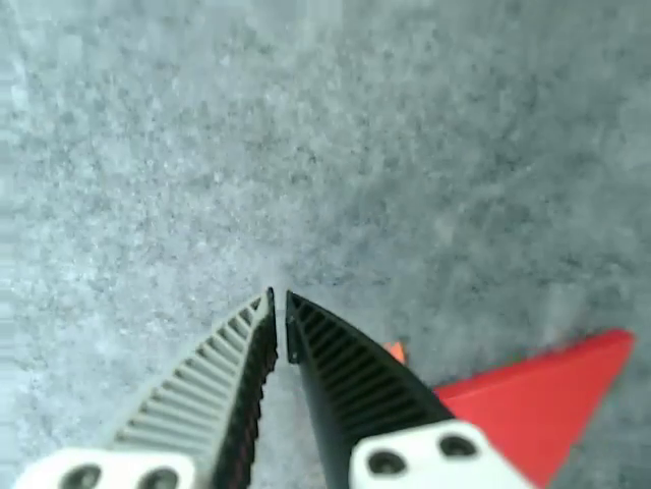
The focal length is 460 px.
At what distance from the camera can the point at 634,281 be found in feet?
0.46

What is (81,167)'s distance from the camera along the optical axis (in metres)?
0.14

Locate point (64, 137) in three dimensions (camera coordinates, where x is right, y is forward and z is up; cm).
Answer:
(-7.8, 13.9, 3.3)

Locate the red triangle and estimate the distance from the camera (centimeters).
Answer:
(529, 398), 14.2 centimeters

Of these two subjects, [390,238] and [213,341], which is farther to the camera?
[390,238]

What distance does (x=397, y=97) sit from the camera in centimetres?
13.1

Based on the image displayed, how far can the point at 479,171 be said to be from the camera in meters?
0.14

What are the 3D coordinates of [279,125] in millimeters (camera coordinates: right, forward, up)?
(-13, 134, 35)

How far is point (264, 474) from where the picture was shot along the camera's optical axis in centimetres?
15.9

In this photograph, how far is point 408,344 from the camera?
147mm

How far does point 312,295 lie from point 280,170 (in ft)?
0.13

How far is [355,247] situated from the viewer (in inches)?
5.56

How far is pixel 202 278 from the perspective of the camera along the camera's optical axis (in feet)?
0.48

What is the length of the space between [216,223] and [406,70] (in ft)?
0.23

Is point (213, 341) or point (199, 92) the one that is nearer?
point (213, 341)

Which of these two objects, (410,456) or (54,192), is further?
(54,192)

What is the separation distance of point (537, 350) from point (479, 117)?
0.245ft

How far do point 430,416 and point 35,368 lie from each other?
0.450 ft
